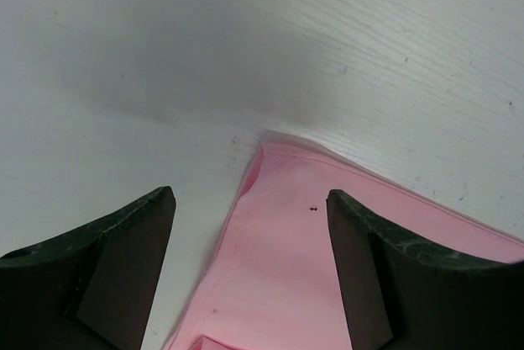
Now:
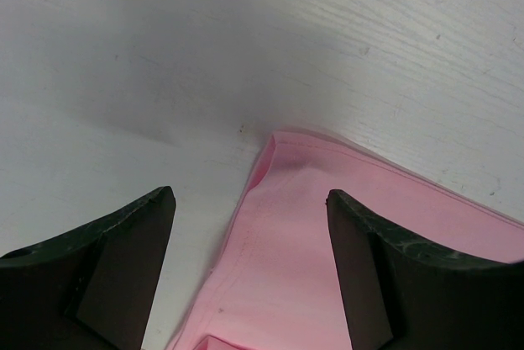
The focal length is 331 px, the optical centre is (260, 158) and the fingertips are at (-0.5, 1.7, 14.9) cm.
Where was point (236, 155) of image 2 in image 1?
[229, 163]
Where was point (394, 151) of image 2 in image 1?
[371, 160]
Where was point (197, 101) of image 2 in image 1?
[194, 114]
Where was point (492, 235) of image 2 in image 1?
[463, 238]
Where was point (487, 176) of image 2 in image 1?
[455, 182]
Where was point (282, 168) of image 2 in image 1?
[270, 176]
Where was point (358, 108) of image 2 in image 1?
[338, 122]
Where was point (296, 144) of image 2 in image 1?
[283, 154]
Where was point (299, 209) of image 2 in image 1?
[287, 214]
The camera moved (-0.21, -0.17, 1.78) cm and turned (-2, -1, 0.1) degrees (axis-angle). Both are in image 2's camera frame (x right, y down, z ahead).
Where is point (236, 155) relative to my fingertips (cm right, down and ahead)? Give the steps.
Match in image 1: (229, 163)
Lens distortion: small
Without the rotation = (229, 163) rotated by (2, 1, -0.1) degrees = (235, 151)
Shift in y = 151 − 155 = -4 px, too small to triangulate
Depth by eye ≈ 17.5 cm
Right of the camera = (x − centre x) × depth ÷ focal length = (236 − 260) × 17.5 ÷ 331 = -1.3 cm
Down from the camera = (y − centre y) × depth ÷ focal length = (155 − 158) × 17.5 ÷ 331 = -0.2 cm
From the fingertips = (right, down, depth) − fingertips = (-1.3, -0.2, 17.5) − (-0.5, 1.7, 14.9) = (-0.8, -1.9, 2.6) cm
Is that point where the fingertips would close? no
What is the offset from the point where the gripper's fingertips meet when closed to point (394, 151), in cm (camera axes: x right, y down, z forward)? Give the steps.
Match in image 1: (371, 160)
Lens distortion: small
Without the rotation = (371, 160) rotated by (2, 1, -0.1) degrees = (378, 148)
Shift in x = 378 − 394 = -16 px
Pixels from centre = 378 − 260 = 118 px
Depth = (focal length × move right − pixels from centre × move ahead) ÷ shift = (331 × (-0.21) − 118 × 1.78) ÷ (-16) = (-69.51 − 210.04) ÷ (-16) = -279.55 ÷ (-16) = 17.5 cm
Right of the camera = (x − centre x) × depth ÷ focal length = (394 − 260) × 17.5 ÷ 331 = 7.1 cm
Down from the camera = (y − centre y) × depth ÷ focal length = (151 − 158) × 17.5 ÷ 331 = -0.4 cm
From the fingertips = (right, down, depth) − fingertips = (7.1, -0.4, 17.5) − (-0.5, 1.7, 14.9) = (7.6, -2.1, 2.6) cm
Is that point where the fingertips would close? no
